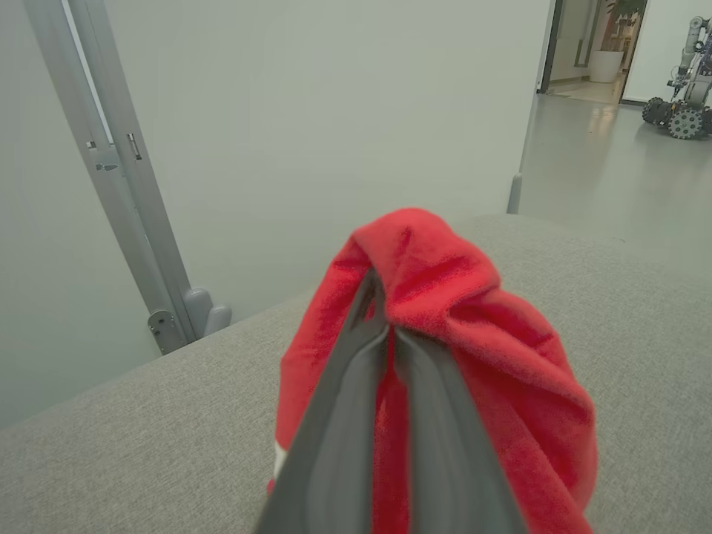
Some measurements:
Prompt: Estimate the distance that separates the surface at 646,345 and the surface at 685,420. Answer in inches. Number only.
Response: 2.9

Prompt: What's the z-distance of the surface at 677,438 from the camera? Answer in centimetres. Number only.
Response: 22.6

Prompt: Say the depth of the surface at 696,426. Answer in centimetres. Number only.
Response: 22.9

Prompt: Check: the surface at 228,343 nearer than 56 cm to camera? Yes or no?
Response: yes

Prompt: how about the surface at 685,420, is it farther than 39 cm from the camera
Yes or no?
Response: no

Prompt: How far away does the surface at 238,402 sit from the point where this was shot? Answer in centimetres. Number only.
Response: 27.1

